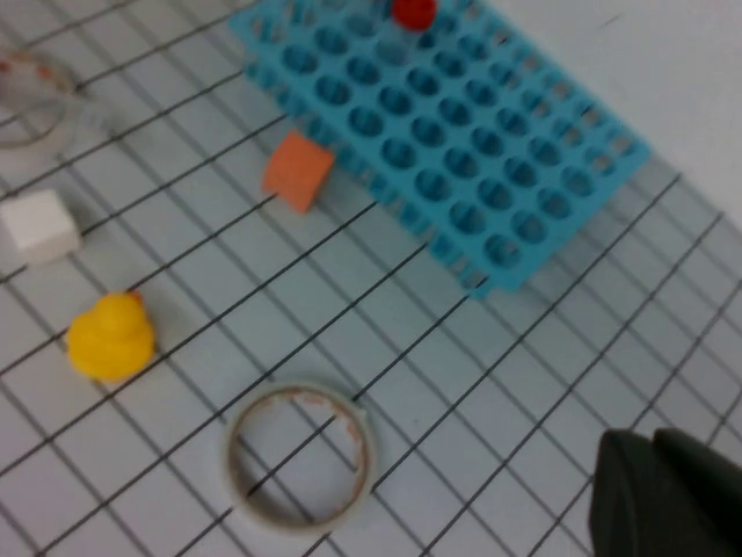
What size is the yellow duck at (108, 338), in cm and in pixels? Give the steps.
Real span ~ 5.1 cm
Edges: (67, 355), (149, 323)
Apparent span = sqrt((149 - 67)**2 + (355 - 323)**2) = 88 px
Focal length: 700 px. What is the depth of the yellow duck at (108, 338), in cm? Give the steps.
Depth = focal length * real span / apparent span = 700 * 5.1 / 88 = 40.6 cm
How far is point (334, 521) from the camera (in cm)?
42.4
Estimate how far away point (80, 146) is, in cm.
50.2
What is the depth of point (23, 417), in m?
0.426
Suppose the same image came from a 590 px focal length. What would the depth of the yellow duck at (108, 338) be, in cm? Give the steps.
Depth = focal length * real span / apparent span = 590 * 5.1 / 88 = 34.2 cm
